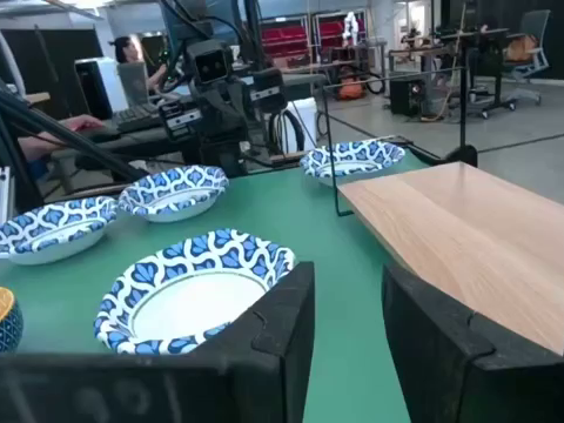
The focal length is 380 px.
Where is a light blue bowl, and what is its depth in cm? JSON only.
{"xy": [185, 291], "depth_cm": 40.7}
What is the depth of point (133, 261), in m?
0.50
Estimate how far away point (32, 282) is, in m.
0.48
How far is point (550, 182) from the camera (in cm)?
275.0
